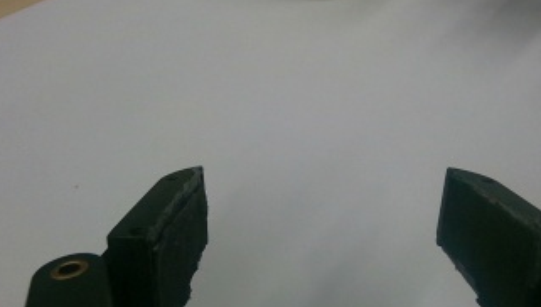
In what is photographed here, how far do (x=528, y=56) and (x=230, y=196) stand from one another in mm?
256

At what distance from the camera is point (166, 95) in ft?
0.858

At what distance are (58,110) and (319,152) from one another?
179 millimetres

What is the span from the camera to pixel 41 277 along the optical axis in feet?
0.214

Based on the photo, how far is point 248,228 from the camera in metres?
0.192

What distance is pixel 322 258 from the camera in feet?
0.591

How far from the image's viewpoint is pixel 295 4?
1.093 ft

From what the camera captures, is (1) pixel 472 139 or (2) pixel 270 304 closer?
(2) pixel 270 304

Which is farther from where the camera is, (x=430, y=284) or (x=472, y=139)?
(x=472, y=139)

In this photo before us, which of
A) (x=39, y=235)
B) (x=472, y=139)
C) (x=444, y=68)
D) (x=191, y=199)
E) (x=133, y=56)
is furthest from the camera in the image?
(x=133, y=56)

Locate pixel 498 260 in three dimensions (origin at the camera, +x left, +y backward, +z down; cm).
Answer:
(-5.0, -7.6, 2.3)

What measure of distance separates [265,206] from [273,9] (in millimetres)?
203

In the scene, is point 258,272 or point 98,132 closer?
point 258,272

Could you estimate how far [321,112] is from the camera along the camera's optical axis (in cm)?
24.6

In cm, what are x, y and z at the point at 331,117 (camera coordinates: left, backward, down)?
(-4.1, -24.2, -2.4)

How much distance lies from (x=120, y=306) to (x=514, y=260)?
0.079 m

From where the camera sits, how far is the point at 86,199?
0.208 meters

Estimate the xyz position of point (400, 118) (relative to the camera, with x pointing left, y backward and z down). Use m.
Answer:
(-0.086, -0.238, -0.023)

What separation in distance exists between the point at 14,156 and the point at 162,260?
211 mm

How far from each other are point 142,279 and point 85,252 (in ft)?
0.460

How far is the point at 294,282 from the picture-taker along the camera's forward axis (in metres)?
0.173

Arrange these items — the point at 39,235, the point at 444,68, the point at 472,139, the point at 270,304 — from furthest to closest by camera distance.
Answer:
the point at 444,68, the point at 472,139, the point at 39,235, the point at 270,304

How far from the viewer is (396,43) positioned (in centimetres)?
29.2
